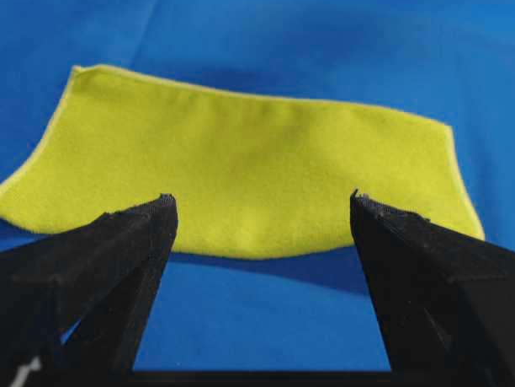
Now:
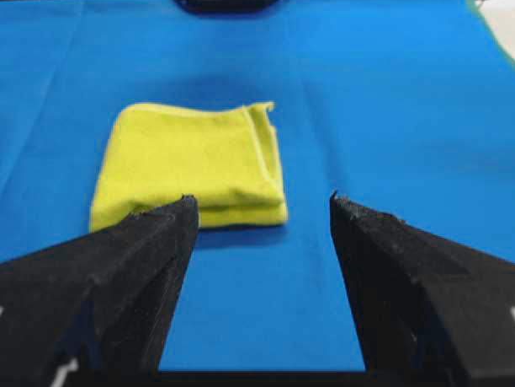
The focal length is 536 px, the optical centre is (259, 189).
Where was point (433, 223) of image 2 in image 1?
out of view
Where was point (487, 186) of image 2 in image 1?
out of view
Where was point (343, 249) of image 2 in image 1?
on the gripper
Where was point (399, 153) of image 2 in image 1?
out of view
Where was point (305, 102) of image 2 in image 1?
[463, 94]
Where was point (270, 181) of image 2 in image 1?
hidden
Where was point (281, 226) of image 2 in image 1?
hidden
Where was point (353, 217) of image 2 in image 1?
on the gripper
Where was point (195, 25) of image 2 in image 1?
out of view
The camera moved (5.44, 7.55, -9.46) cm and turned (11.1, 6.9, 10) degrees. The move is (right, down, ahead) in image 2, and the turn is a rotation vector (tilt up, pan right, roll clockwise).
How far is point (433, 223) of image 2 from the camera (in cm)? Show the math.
Same point in image 1: out of view, so can't triangulate
Depth by eye ≈ 41.6 cm
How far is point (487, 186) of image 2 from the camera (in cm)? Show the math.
Same point in image 1: out of view, so can't triangulate
Depth by eye ≈ 44.8 cm
